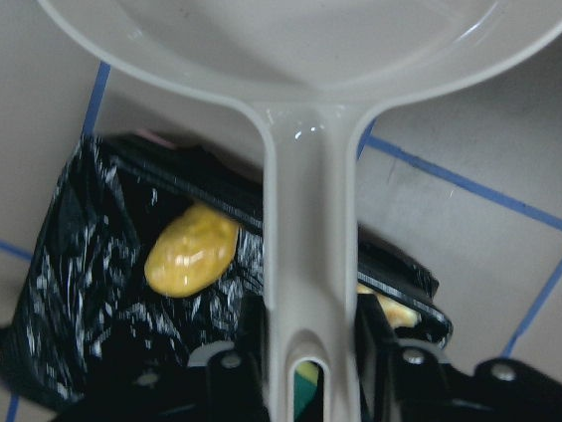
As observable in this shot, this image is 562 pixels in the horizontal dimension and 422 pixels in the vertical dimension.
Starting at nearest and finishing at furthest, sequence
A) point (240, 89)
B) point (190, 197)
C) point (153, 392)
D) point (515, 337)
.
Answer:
point (153, 392) → point (240, 89) → point (190, 197) → point (515, 337)

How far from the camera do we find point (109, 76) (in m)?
0.42

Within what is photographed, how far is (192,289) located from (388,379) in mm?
307

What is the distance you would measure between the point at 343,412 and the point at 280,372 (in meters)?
0.03

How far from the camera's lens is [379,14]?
21.7 centimetres

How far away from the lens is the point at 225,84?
0.669ft

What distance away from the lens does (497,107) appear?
0.42 m

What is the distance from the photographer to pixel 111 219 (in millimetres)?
362

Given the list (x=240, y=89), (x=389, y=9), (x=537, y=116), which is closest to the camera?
(x=240, y=89)

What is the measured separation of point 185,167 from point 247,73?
0.606 feet

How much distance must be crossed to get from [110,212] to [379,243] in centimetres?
25.2

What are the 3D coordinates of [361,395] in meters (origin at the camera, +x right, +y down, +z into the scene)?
(0.028, 0.064, 0.163)

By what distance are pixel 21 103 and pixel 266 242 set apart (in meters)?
0.37

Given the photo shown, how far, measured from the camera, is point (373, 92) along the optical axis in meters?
0.21

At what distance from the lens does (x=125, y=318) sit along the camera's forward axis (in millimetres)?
381

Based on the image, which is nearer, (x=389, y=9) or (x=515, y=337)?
(x=389, y=9)

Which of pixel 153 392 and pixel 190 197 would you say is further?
pixel 190 197

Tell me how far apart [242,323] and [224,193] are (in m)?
0.25

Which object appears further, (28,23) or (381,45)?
(28,23)

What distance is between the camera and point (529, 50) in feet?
0.55

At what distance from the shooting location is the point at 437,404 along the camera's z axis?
0.282ft

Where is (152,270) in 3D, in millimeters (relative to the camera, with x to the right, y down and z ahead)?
(-105, 49, 381)

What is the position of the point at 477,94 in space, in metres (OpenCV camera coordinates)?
(0.175, -0.104, 0.413)
